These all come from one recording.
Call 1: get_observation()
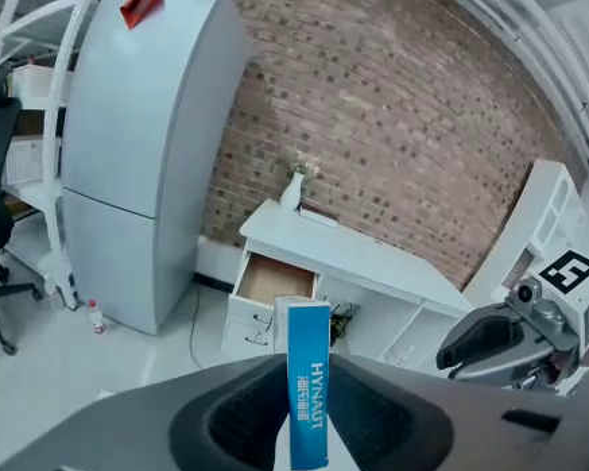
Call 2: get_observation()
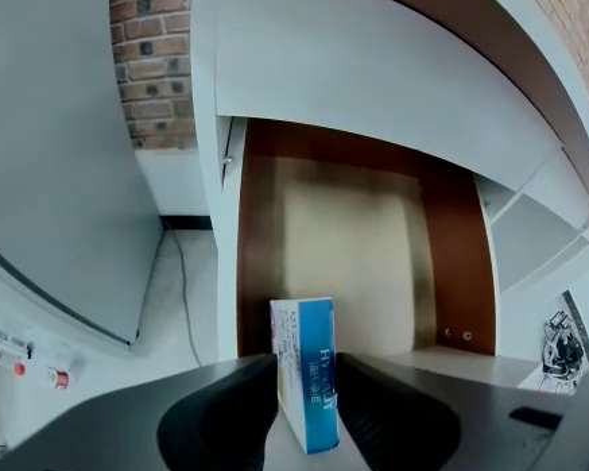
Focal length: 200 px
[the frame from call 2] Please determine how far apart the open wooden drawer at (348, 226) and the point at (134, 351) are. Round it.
It comes to 0.83 m.

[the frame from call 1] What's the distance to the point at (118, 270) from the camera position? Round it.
The point at (118, 270) sits about 0.79 m away.

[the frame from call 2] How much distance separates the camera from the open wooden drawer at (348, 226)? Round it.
Its depth is about 0.29 m.

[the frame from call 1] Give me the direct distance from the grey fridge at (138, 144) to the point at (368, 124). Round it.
About 1.19 m apart.

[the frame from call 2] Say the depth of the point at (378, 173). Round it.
The point at (378, 173) sits about 0.34 m away.

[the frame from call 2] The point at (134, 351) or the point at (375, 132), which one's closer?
The point at (375, 132).

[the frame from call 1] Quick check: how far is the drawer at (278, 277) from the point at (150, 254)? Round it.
0.57 m

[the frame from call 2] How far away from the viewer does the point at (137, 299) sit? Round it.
The point at (137, 299) sits about 0.58 m away.

